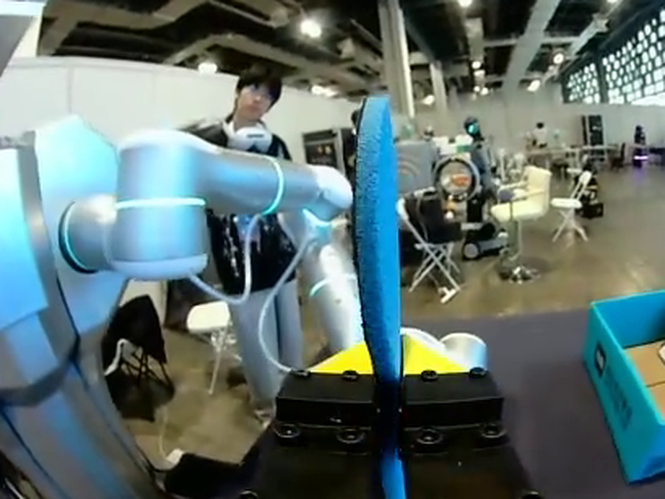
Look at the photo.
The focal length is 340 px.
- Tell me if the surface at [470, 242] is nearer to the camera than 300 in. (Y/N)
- Y.
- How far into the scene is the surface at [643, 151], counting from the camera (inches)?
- 184.0 in.
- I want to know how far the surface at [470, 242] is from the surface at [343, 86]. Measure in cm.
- 503.0 cm.
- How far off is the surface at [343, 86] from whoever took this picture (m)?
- 6.810 m.
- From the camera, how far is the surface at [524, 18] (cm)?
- 499.9 cm.
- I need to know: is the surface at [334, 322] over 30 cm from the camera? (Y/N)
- Y.
